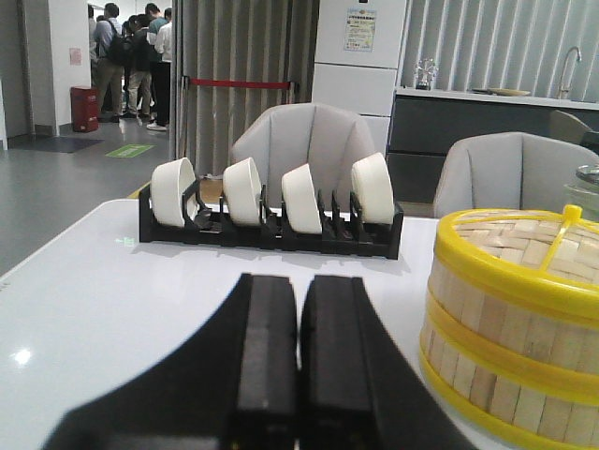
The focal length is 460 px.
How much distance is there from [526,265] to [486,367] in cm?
8.8

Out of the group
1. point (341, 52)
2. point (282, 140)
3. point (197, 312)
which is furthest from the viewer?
point (341, 52)

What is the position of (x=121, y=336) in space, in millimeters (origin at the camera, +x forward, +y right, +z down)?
(466, -181, 133)

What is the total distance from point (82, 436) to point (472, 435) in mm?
388

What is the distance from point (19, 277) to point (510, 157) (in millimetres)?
1035

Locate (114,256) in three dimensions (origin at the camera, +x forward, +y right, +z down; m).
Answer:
(0.651, -0.262, 0.074)

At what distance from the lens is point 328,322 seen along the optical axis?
0.308ft

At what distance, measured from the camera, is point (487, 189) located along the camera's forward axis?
1089 mm

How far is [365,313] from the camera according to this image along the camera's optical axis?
0.322ft

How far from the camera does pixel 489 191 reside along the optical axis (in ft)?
3.57

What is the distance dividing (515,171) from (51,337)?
40.61 inches

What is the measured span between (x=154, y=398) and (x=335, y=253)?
653mm

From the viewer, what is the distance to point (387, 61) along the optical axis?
3127 millimetres

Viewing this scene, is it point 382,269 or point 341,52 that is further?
point 341,52

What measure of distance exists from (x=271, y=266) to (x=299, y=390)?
1.916 ft

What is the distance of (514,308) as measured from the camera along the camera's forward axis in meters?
0.35

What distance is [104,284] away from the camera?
0.57 metres

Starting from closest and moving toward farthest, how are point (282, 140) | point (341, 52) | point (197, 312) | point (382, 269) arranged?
point (197, 312)
point (382, 269)
point (282, 140)
point (341, 52)

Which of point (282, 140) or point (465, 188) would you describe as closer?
point (465, 188)

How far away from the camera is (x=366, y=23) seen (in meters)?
3.07

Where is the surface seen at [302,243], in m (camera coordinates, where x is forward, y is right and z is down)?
(0.709, 0.004, 0.060)

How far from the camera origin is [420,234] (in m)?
0.84

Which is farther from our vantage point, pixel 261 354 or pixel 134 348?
pixel 134 348
